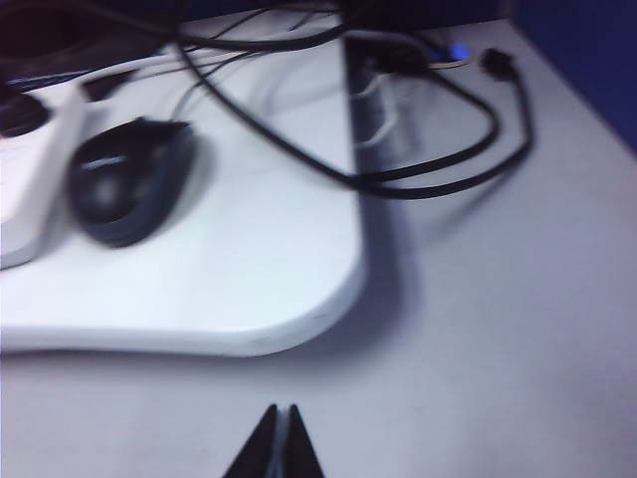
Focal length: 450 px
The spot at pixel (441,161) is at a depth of 33.8 centimeters.
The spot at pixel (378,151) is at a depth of 37.3 centimeters.
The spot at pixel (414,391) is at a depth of 21.5 centimeters.
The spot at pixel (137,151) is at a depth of 24.1 centimeters.
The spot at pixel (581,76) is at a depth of 39.1 centimeters.
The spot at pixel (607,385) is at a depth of 20.6 centimeters.
